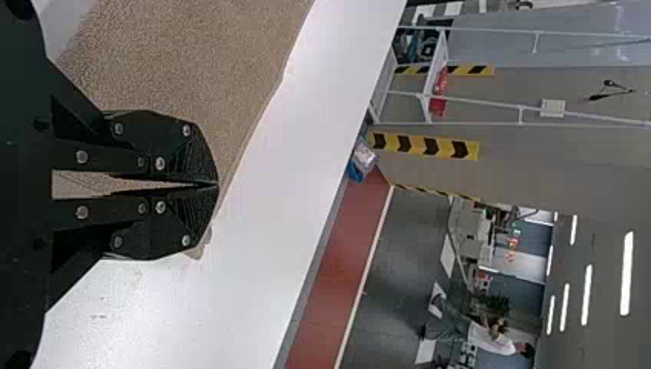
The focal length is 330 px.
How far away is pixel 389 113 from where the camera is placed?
247.6 centimetres

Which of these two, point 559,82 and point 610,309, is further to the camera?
point 610,309

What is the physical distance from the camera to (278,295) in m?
0.43

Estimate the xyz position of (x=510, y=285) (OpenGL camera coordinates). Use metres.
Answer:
(6.726, -3.813, -12.370)

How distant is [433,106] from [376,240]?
4.821 ft

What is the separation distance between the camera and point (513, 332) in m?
12.26

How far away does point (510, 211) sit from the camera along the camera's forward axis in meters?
10.16

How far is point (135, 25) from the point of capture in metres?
0.23

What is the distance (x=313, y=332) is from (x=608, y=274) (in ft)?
20.31

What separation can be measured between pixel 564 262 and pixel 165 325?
11.99m

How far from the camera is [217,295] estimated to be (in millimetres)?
337

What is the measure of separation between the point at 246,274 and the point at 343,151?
24.8 cm

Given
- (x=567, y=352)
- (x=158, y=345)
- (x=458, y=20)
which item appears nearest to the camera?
(x=158, y=345)

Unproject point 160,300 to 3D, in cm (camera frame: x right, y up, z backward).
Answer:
(-14.4, -9.9, -28.0)

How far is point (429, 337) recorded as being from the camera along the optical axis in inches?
258.00

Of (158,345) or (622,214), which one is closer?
(158,345)

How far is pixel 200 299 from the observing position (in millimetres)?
318

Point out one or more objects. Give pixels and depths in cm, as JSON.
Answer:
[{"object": "towel", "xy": [192, 62], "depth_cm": 27.4}]
